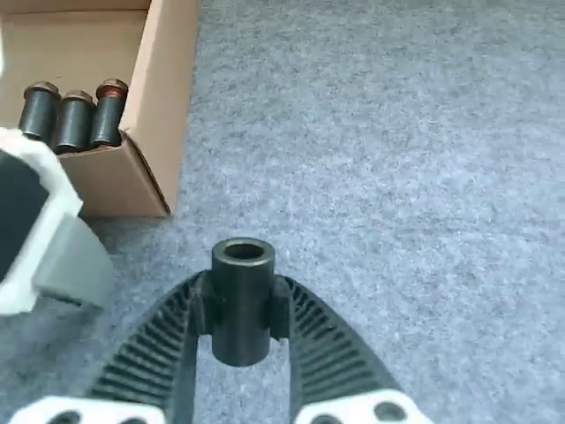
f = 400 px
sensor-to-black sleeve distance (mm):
115
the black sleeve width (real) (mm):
18
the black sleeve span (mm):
40
